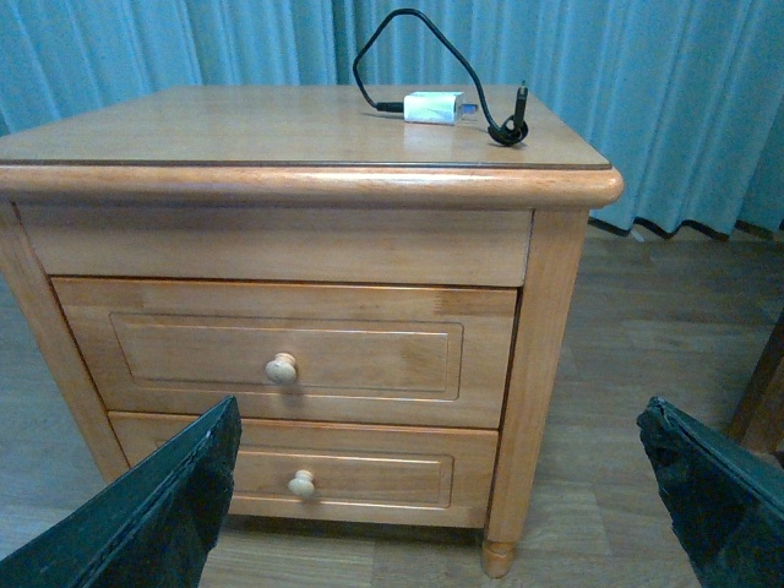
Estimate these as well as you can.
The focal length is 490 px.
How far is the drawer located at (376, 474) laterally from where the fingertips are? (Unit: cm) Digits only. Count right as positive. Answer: -2.5
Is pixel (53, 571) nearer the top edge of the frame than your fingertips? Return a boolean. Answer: False
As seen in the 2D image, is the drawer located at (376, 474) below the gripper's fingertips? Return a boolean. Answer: True
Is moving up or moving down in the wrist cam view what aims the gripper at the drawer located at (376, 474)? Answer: down
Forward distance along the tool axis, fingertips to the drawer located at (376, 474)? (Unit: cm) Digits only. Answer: 25.2
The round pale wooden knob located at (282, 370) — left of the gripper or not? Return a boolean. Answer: True
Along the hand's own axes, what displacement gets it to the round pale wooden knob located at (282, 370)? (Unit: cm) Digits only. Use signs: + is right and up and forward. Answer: -9.7, -17.5, 23.4
